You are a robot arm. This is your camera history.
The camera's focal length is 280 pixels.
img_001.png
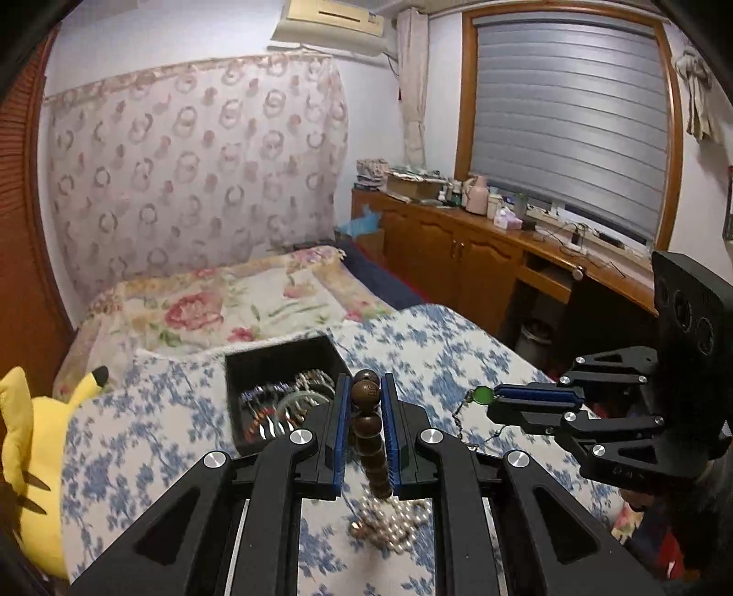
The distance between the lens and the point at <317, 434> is 0.08 metres.
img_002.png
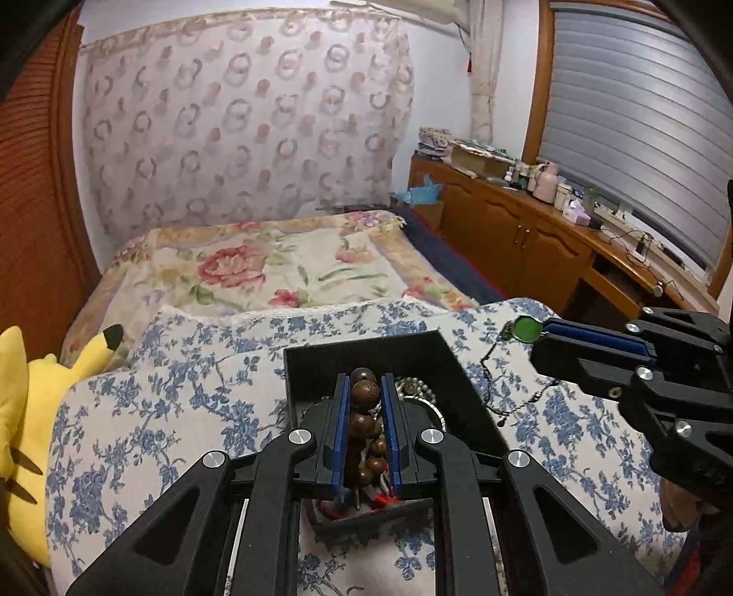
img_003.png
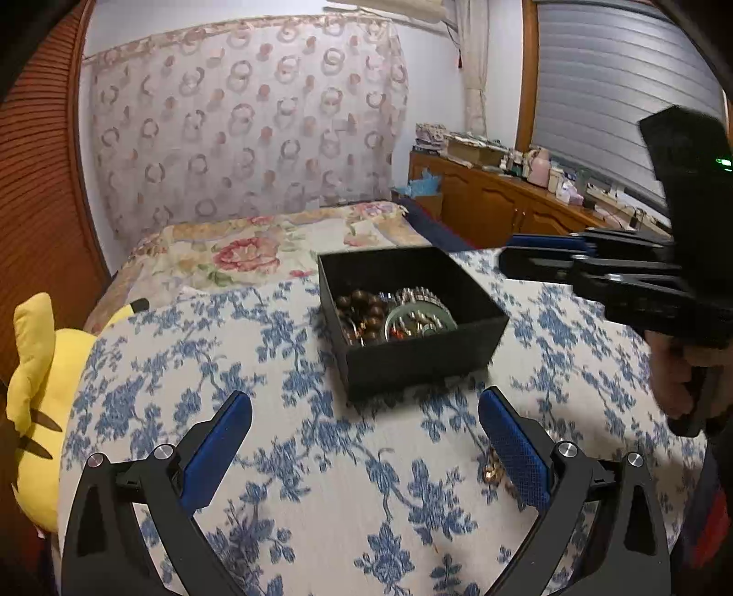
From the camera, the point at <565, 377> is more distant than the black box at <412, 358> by 0.03 metres.
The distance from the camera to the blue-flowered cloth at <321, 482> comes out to 0.15 metres.
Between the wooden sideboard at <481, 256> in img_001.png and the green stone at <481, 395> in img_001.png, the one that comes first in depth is the green stone.
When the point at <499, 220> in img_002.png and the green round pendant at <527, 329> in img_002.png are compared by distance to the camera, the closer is the green round pendant at <527, 329> in img_002.png.
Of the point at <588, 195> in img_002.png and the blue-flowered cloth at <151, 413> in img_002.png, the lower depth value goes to the blue-flowered cloth at <151, 413> in img_002.png.
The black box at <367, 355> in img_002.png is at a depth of 0.22 metres.
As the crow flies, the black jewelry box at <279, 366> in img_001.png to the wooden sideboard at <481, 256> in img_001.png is 1.34 metres.
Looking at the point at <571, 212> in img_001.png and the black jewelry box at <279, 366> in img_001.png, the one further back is the point at <571, 212> in img_001.png.
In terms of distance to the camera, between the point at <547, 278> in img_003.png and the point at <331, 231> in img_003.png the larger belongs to the point at <331, 231> in img_003.png.
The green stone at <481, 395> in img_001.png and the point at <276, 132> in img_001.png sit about 2.13 metres from each other.
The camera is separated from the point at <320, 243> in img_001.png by 2.27 metres.
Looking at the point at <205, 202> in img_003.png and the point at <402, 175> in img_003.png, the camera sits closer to the point at <205, 202> in img_003.png.
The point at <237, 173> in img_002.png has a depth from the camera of 1.56 metres.
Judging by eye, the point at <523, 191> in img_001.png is 1.50 metres from the camera.
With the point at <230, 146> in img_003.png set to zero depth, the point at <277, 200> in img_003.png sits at 0.38 metres.
